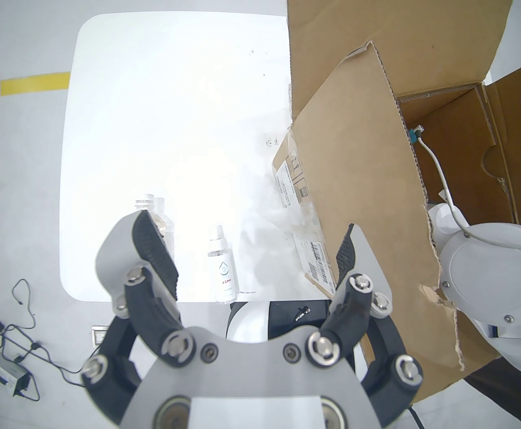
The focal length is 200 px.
From the image, estimate how long the small spray bottle at column 221, row 268 really is. approximately 13.9 cm
What would you say the width of the small spray bottle at column 221, row 268 is? approximately 4.0 cm
From the camera, how far is the small spray bottle at column 221, row 268? approximately 34.5 cm
